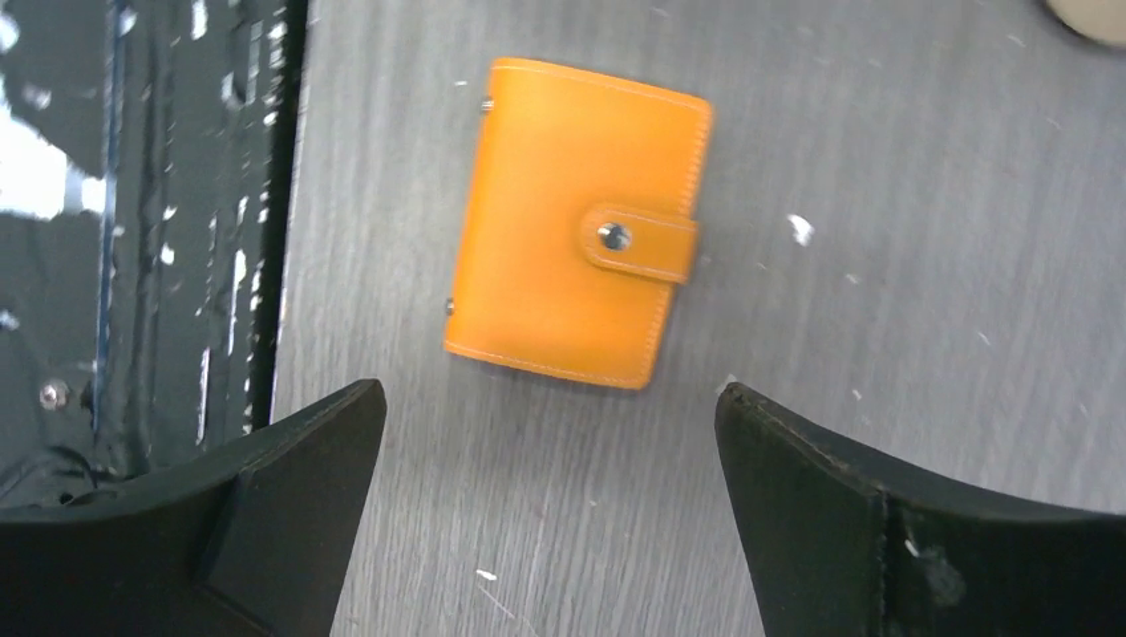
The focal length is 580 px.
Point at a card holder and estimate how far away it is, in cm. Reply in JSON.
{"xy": [576, 251], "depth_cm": 19.7}
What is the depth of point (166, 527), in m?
0.068
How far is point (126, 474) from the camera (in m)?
0.231
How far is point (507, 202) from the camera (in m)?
0.195
